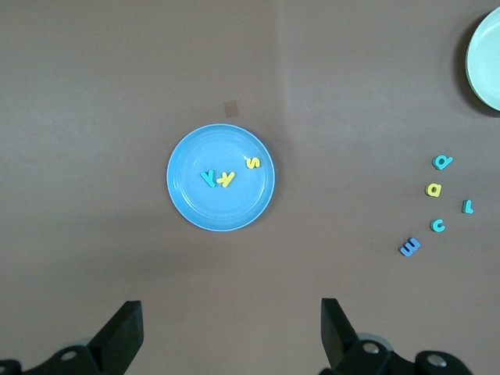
From where the fingers are now, what move reaches the blue plate at (217, 148)? Give all three directions.
5.6 centimetres left; 10.7 centimetres up; 41.3 centimetres forward.
